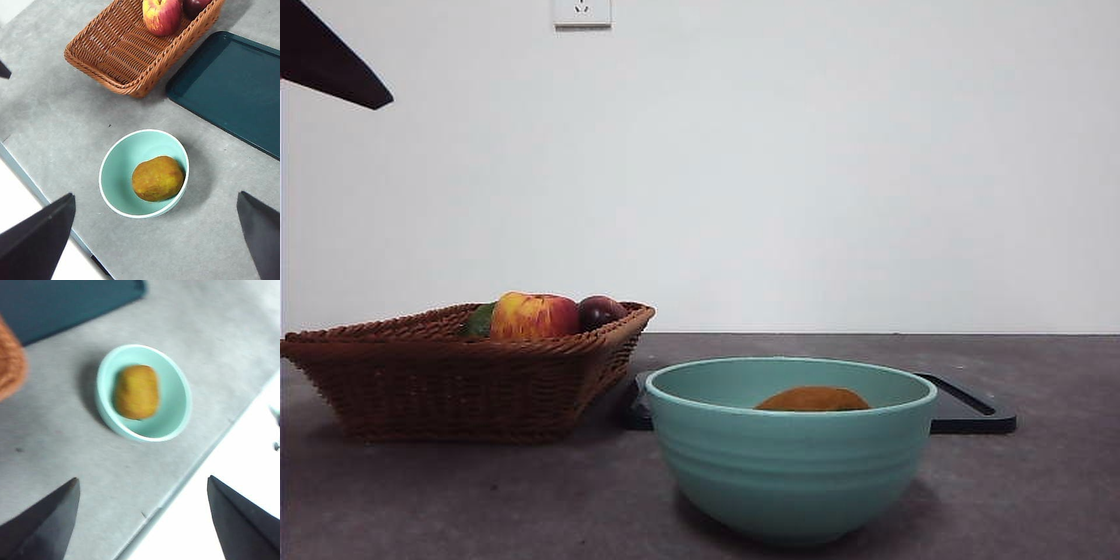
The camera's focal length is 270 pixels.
> Where's the bowl seen at (x=116, y=172) relative to the claw, left or right?
left
> Please estimate the fingertips' distance from the yellowish fruit seen at (x=159, y=178). [inches] A rough figure will do.
9 in
> Along the approach direction, how far is the bowl seen at (x=116, y=172) past the fingertips in inches? A rough figure will do.
9 in
